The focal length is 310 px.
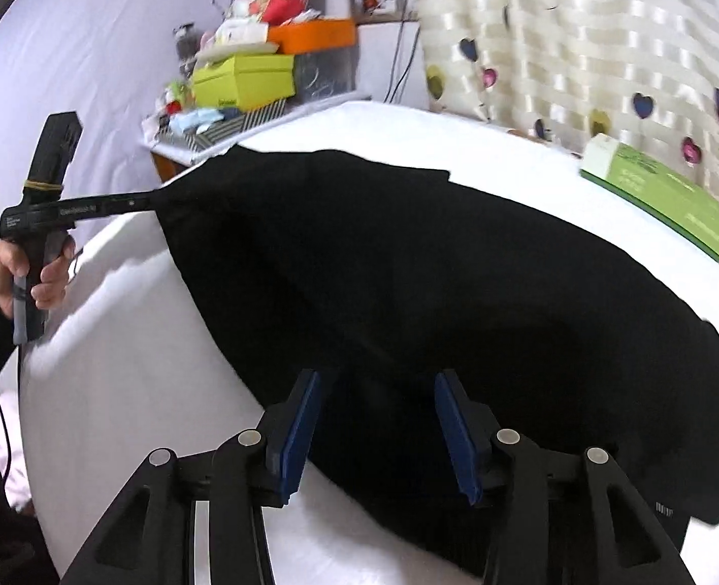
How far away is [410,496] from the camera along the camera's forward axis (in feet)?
0.358

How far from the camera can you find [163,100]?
785 millimetres

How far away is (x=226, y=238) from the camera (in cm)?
24.5

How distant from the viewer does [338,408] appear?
0.456 ft

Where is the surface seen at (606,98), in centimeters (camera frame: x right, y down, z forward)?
(40.7, -33.1, 32.4)

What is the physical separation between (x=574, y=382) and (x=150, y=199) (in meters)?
0.360

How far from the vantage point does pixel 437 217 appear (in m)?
0.227

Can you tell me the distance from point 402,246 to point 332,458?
14.0 cm

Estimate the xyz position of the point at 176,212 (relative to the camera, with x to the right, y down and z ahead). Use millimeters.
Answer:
(-202, -88, 295)

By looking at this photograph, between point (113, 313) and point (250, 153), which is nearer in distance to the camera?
point (113, 313)

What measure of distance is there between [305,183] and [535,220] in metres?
0.207

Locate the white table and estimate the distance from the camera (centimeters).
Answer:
(124, 390), 16.1 centimeters

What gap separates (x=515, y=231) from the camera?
21.0 cm

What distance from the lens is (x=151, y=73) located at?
2.380ft

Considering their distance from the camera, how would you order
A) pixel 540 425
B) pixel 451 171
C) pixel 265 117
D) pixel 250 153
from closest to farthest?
pixel 540 425, pixel 451 171, pixel 250 153, pixel 265 117

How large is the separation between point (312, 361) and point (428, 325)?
0.211 ft

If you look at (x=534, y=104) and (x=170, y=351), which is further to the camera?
(x=534, y=104)

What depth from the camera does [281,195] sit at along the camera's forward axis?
10.62 inches

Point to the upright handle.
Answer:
(31, 319)
